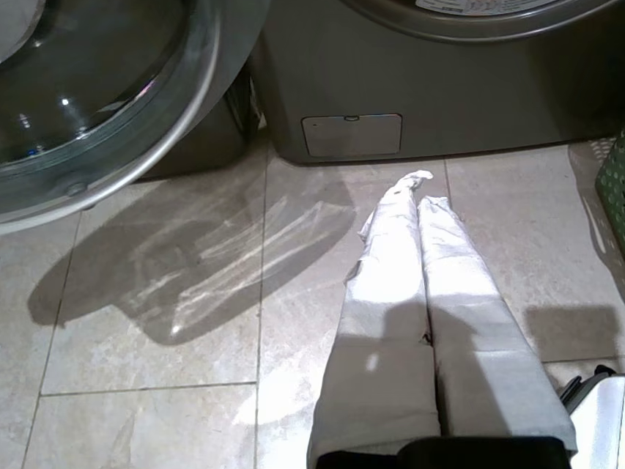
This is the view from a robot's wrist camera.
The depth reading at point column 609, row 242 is 77.2 cm.
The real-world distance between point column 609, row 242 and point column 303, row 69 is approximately 59.5 cm.
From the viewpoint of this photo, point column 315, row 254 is 83.1 cm away.
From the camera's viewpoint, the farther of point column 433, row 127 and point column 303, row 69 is point column 433, row 127.
